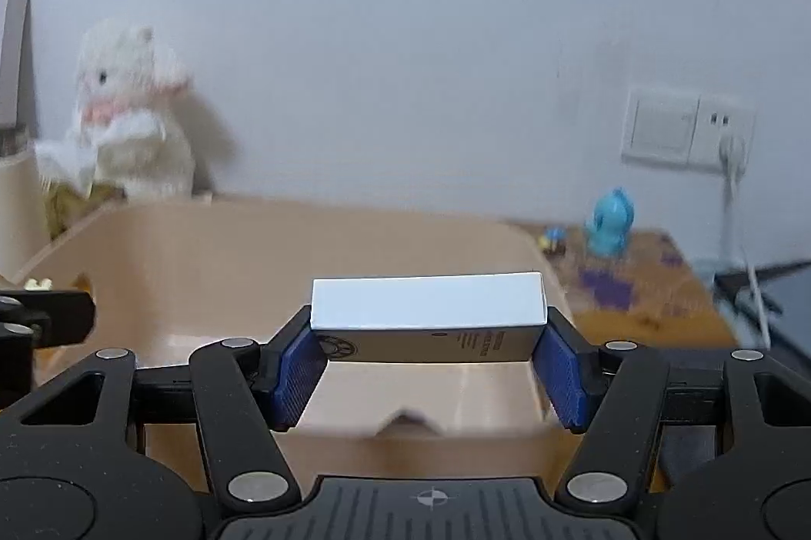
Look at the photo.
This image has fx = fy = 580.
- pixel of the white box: x=428, y=311
